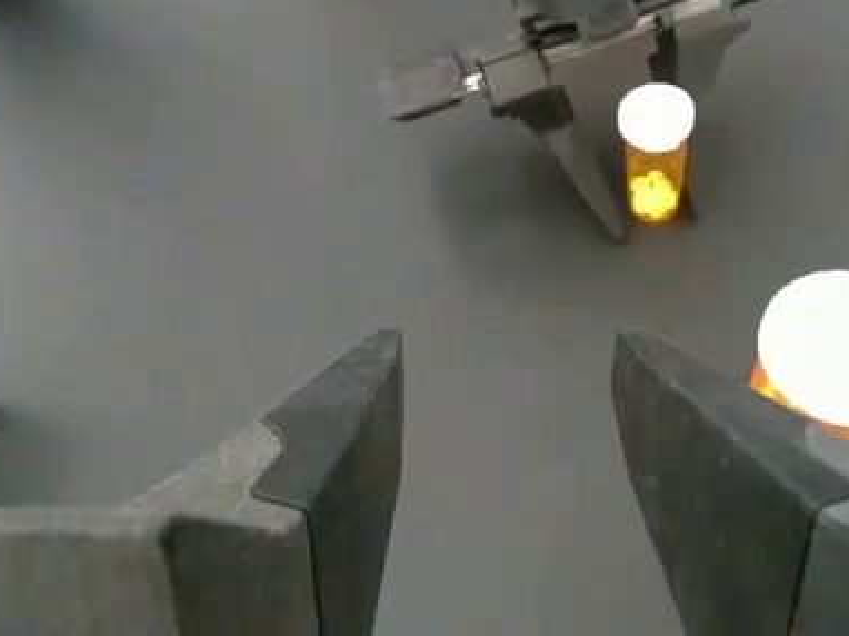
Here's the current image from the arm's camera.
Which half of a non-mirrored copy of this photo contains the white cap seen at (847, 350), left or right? Right
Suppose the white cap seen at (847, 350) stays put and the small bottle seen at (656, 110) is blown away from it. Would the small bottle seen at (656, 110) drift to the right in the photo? No
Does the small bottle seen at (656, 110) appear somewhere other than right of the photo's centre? No
